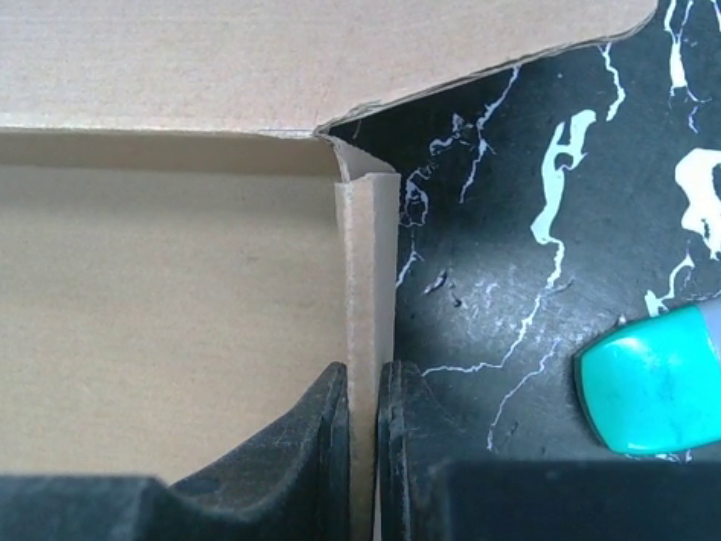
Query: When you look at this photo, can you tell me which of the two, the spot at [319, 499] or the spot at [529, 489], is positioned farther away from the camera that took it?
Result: The spot at [319, 499].
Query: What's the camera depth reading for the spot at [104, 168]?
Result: Roughly 171 mm.
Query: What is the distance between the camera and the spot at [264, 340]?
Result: Roughly 173 mm.
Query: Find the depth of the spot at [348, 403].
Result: Roughly 118 mm.
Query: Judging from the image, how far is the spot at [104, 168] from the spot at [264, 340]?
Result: Roughly 64 mm.
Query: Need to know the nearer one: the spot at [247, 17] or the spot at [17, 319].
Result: The spot at [247, 17].
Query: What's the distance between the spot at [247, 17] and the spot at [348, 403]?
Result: Roughly 87 mm.
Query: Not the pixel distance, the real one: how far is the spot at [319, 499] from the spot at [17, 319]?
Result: Roughly 144 mm.
